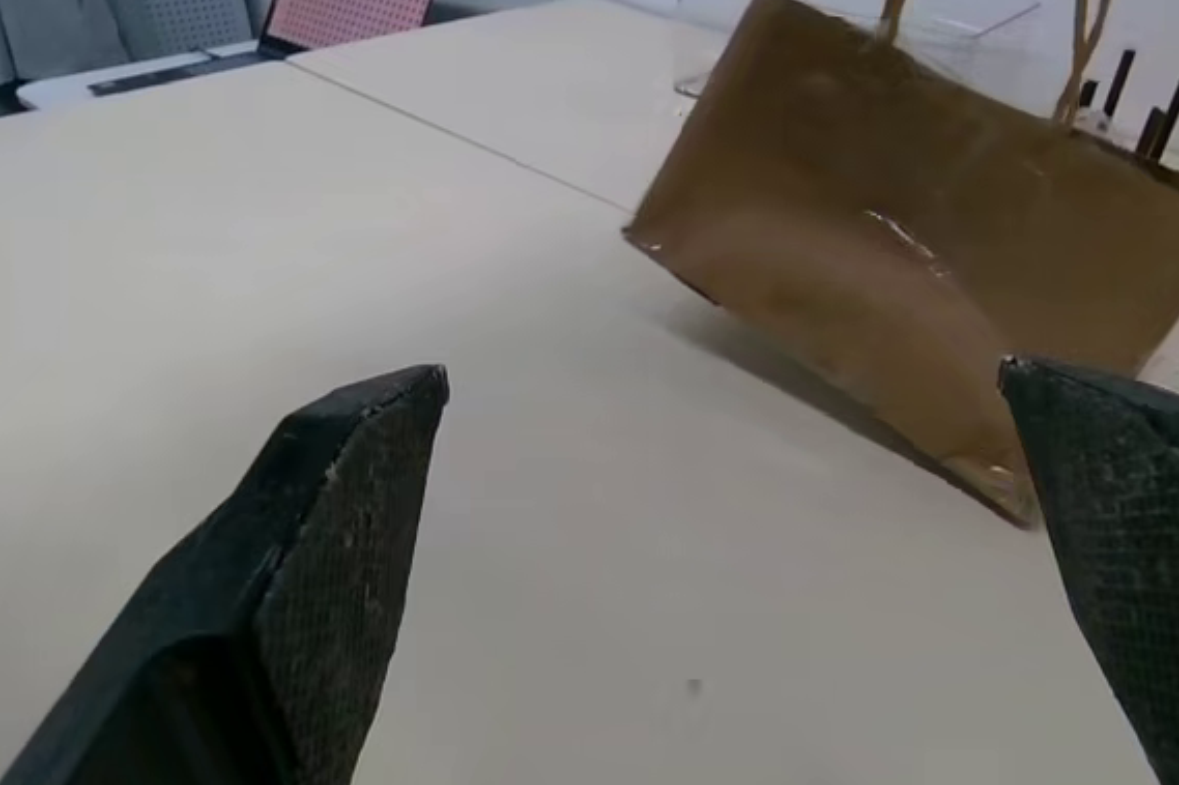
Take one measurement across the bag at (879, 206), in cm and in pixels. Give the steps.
Physical size ≈ 18.6 cm
Edge pixels: (695, 106), (1149, 355)
Size in pixels = √((1149 - 695)² + (355 - 106)²) = 518 px
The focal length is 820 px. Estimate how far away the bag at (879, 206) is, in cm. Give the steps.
Distance = focal length × physical size / size in pixels = 820 × 18.6 / 518 = 29.4 cm
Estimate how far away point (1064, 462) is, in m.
0.088
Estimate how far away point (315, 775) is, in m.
0.066
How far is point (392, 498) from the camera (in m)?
0.084
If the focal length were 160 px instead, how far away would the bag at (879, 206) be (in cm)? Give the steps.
Distance = focal length × physical size / size in pixels = 160 × 18.6 / 518 = 5.7 cm
